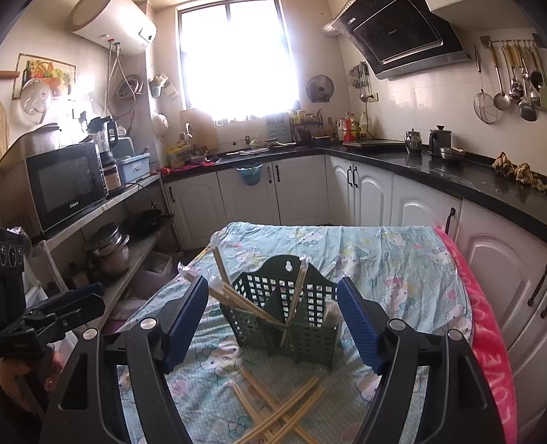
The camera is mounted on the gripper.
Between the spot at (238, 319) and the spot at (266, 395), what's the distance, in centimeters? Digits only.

12.9

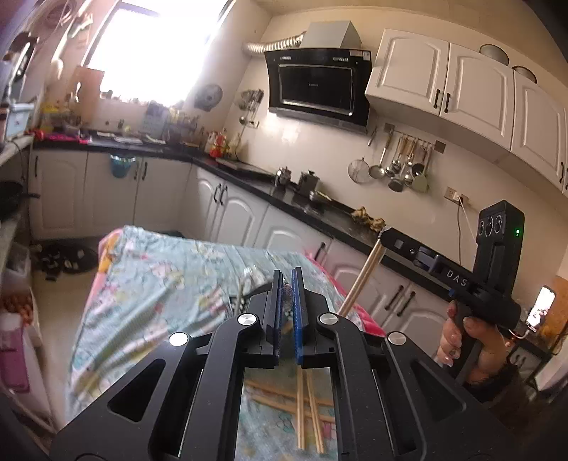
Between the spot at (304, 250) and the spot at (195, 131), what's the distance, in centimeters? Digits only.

161.3

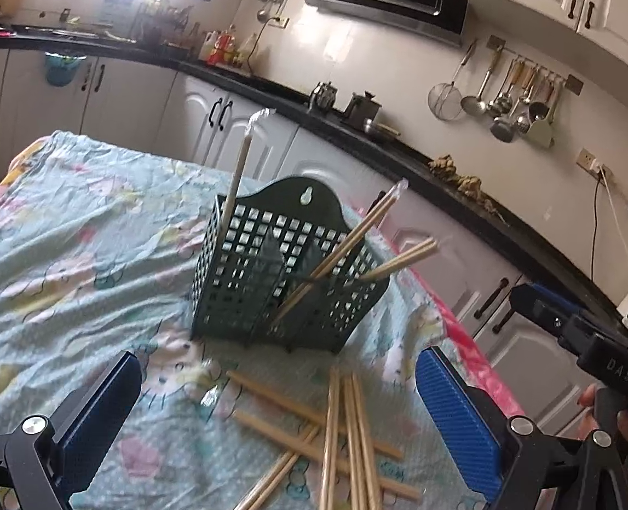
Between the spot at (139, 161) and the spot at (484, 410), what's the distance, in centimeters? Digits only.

66.4

